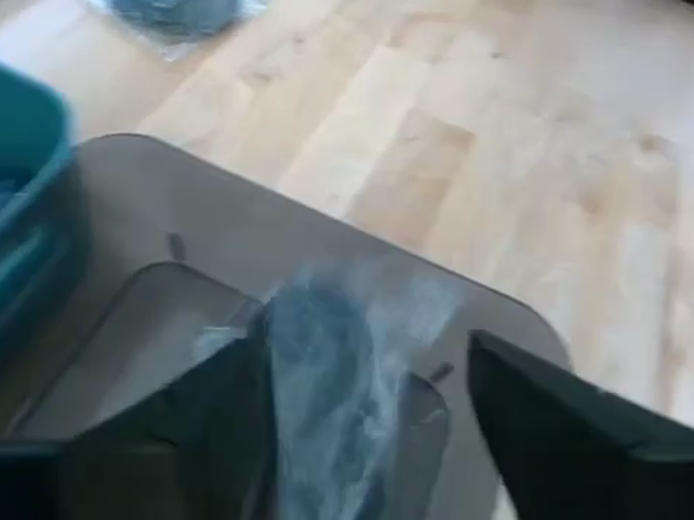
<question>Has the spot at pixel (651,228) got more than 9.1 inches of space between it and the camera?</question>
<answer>Yes</answer>
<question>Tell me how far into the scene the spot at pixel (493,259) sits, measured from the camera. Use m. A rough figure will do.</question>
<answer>0.27 meters</answer>
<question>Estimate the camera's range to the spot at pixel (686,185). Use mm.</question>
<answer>331 millimeters</answer>
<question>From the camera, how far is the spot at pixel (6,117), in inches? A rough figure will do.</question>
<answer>8 inches</answer>
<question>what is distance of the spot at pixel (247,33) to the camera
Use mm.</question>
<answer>339 millimeters</answer>
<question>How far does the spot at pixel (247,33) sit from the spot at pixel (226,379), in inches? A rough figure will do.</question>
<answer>13 inches</answer>
